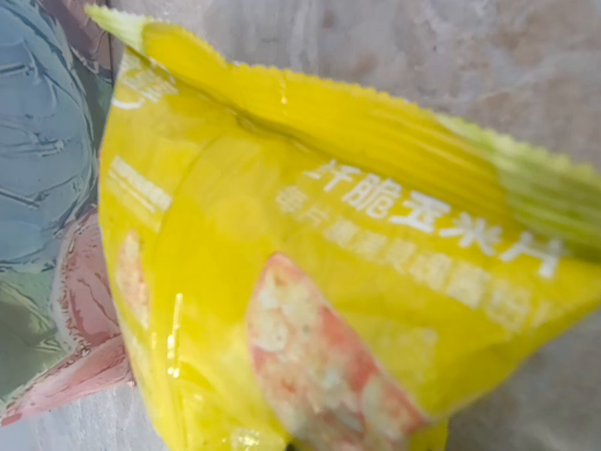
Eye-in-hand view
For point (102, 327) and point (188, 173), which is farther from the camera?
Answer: point (102, 327)
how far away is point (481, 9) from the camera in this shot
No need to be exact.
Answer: 3 inches
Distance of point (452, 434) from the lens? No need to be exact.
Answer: 4 inches
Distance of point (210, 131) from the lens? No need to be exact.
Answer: 3 inches
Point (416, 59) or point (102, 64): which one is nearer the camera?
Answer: point (416, 59)
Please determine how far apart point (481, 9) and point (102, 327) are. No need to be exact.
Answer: 8 inches
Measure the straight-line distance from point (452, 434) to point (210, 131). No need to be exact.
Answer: 4 inches
